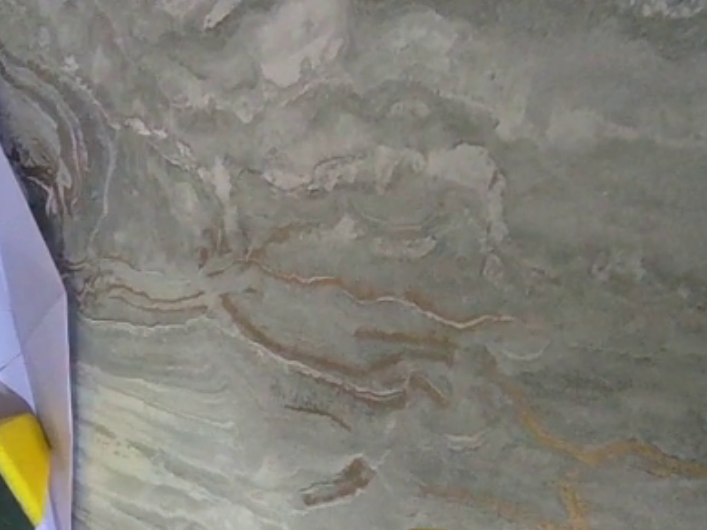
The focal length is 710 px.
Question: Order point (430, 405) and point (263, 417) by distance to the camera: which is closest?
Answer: For point (430, 405) versus point (263, 417), closer to the camera is point (430, 405).

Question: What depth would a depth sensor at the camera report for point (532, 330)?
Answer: Point (532, 330) lies at roughly 11.8 cm from the camera.

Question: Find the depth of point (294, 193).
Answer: In this image, the depth of point (294, 193) is roughly 14.6 cm.

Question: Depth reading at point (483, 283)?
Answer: The estimated depth of point (483, 283) from the camera is 12.2 cm.

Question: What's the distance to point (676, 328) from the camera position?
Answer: The camera is separated from point (676, 328) by 10.4 cm.

